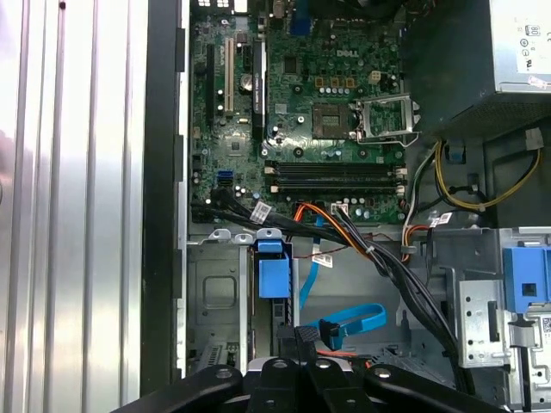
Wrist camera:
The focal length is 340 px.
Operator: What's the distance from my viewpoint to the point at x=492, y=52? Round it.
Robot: Estimated at 26 cm.
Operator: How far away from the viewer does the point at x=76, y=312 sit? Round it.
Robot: Looks like 38 cm.
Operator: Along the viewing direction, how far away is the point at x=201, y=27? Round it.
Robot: Depth: 39 cm.
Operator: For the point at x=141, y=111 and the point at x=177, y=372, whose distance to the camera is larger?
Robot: I think the point at x=141, y=111.
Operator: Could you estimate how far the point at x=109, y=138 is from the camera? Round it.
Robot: 40 cm or so.
